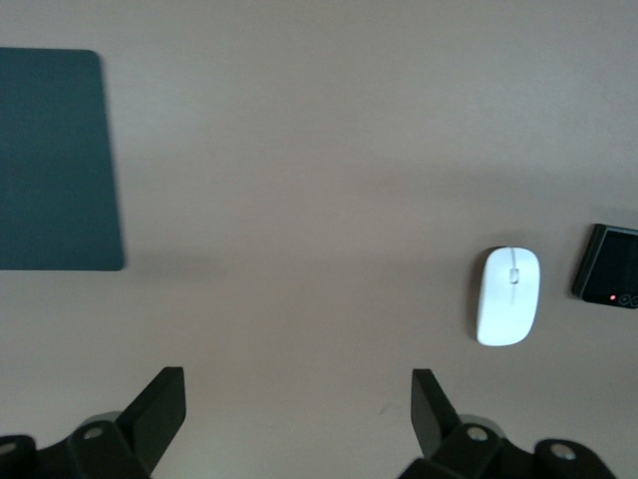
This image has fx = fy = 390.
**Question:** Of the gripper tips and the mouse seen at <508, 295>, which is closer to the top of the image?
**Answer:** the mouse seen at <508, 295>

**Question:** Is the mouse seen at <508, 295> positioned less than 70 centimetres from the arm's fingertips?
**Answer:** yes

